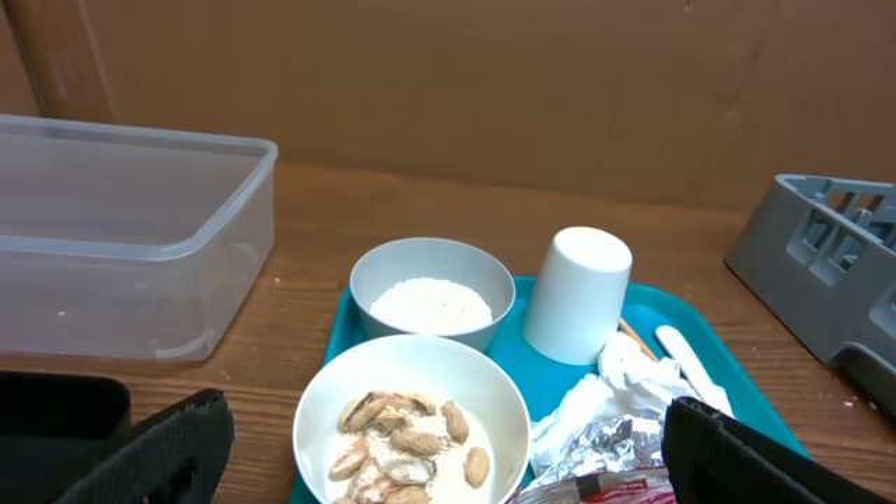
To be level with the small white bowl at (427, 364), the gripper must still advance 15.3 cm.
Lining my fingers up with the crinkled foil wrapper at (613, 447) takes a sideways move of 9.1 cm right.
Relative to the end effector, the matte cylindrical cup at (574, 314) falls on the right.
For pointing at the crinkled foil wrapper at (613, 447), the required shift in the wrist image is down.
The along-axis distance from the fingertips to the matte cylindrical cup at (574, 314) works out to 19.9 cm.
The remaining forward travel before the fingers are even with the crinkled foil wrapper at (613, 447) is 10.7 cm.
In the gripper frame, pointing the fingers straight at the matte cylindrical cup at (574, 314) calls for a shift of 8.8 cm right and 10.7 cm down.
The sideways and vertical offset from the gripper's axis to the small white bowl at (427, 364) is 1.3 cm left and 11.4 cm down.
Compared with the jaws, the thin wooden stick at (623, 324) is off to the right.
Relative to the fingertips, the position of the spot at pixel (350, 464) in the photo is lower.
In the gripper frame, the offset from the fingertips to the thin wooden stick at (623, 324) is 13.8 cm right, 13.7 cm down and 22.9 cm forward.
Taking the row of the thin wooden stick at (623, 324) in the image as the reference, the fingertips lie below it.
